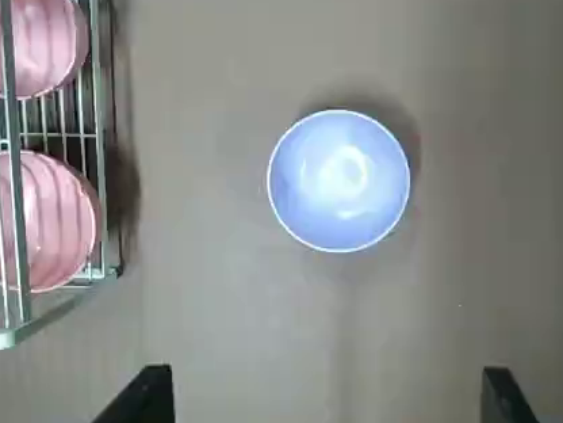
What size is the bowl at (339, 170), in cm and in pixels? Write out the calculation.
Actual span ≈ 13.8 cm
Edge pixels: (267, 180), (409, 180)
Span in the image = 409 - 267 = 142 px
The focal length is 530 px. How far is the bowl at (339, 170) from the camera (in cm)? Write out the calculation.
Depth = focal length · actual span / span in the image = 530 · 13.8 / 142 = 51.5 cm
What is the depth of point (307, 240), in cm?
50.8
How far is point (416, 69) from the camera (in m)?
0.526
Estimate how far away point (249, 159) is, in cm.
54.2
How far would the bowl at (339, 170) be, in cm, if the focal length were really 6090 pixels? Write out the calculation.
Depth = focal length · actual span / span in the image = 6090 · 13.8 / 142 = 591.8 cm
